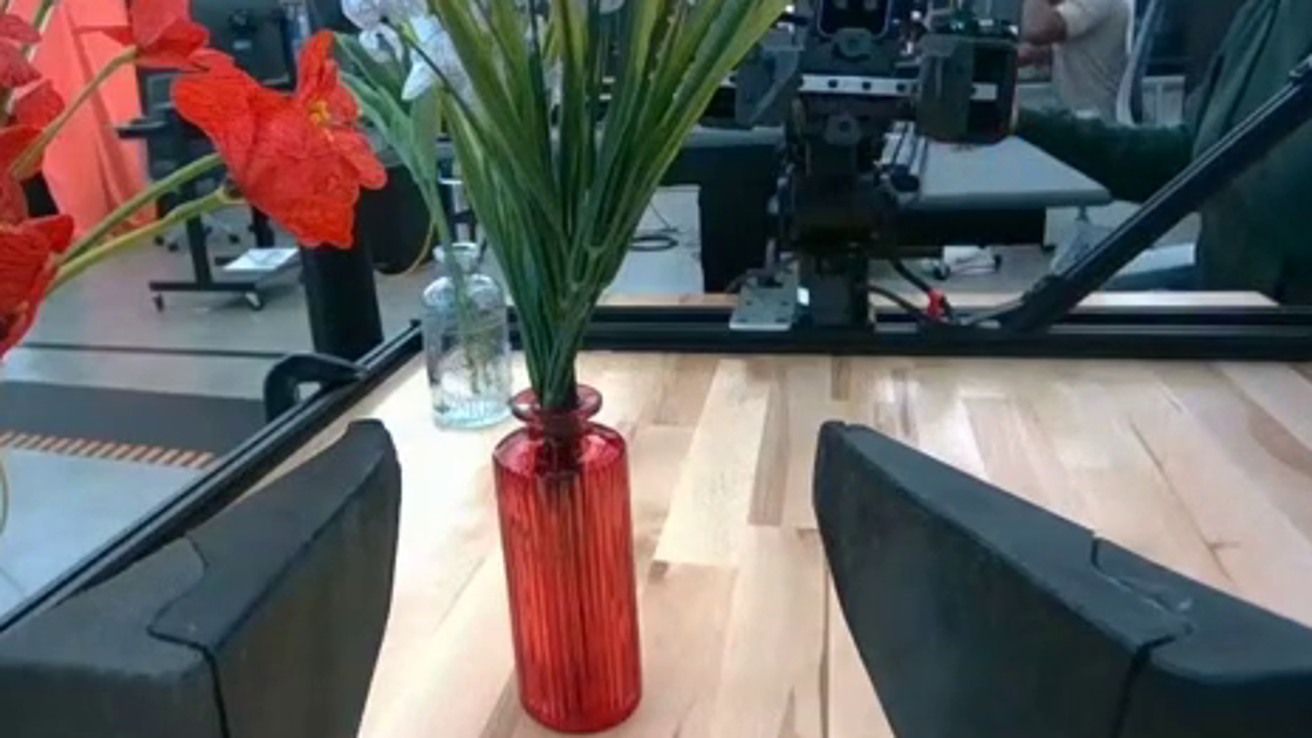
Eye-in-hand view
In this picture, how far from the camera is the red vase (mm)? Approx. 352mm
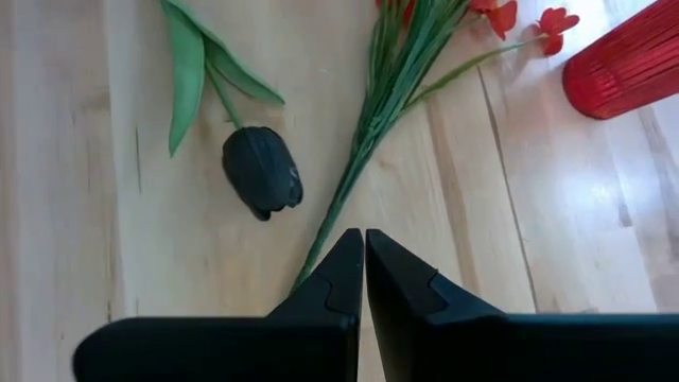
In this picture, how far from the camera is the dark-budded flower (mm)? Approx. 160mm
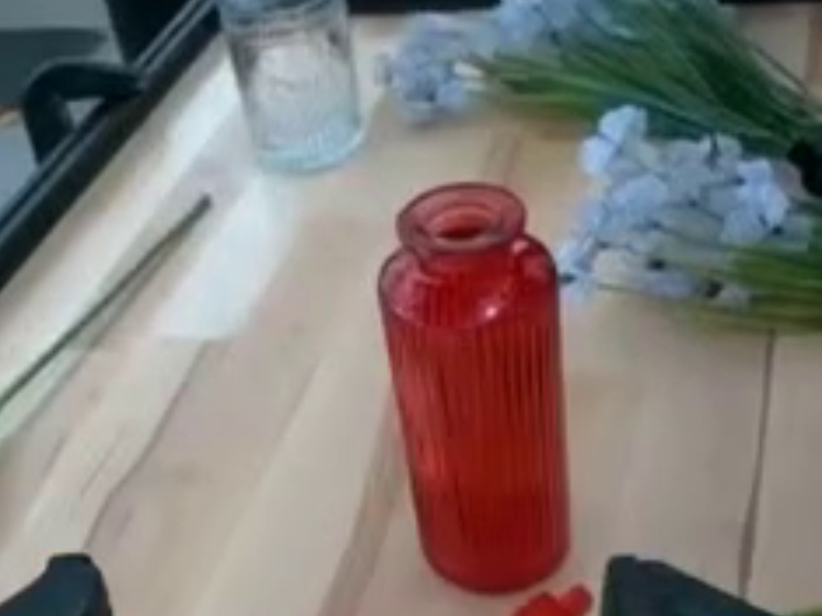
In this picture, how far from the camera is the red vase (mm)? Approx. 315mm
